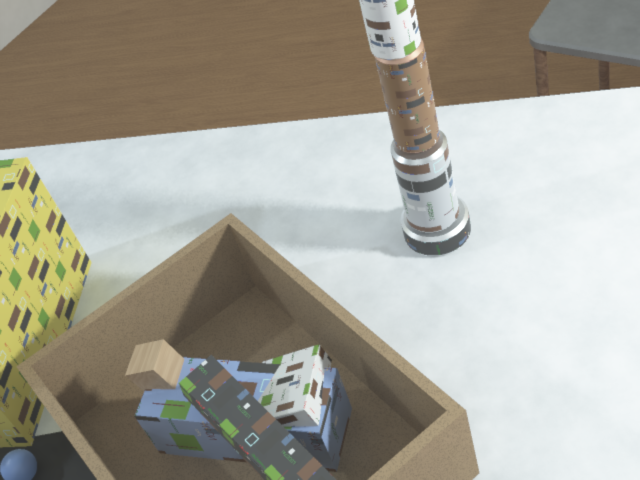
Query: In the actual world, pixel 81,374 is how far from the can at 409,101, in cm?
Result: Straight line: 48.7 centimeters.
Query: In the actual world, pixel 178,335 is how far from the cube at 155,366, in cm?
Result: Straight line: 16.2 centimeters.
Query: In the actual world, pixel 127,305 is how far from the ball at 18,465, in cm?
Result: Straight line: 21.3 centimeters.
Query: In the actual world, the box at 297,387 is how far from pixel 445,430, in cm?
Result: Straight line: 16.9 centimeters.
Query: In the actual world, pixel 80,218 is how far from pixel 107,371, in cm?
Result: Straight line: 33.5 centimeters.
